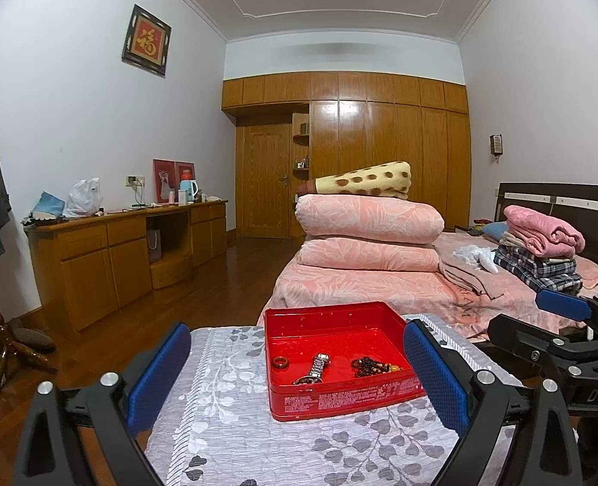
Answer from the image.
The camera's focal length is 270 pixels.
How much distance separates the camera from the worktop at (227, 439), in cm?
about 25.4 centimeters
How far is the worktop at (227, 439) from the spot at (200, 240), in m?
about 2.380 meters
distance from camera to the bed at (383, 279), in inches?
about 40.4 inches
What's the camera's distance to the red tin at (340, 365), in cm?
about 42.6 centimeters
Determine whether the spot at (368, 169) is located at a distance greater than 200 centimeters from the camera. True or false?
false
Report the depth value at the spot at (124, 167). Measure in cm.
about 188.3 centimeters
